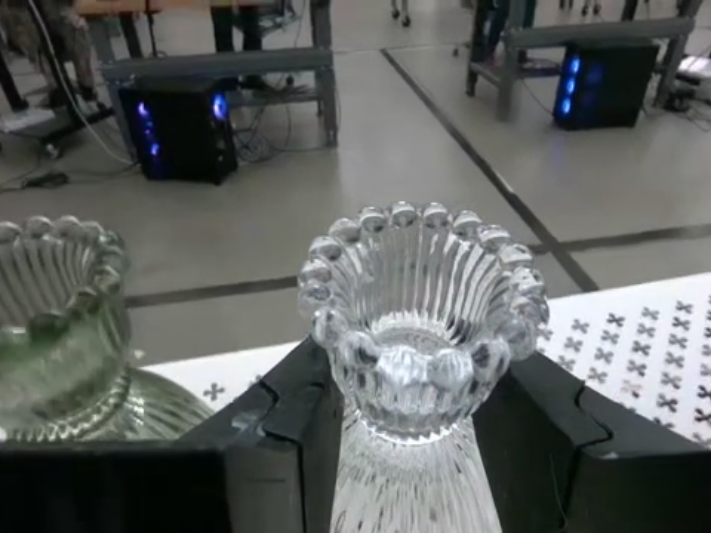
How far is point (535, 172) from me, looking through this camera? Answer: 240.0 cm
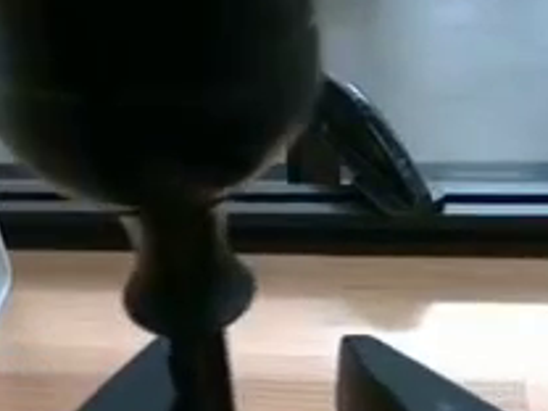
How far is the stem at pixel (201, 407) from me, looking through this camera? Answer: 8.2 cm
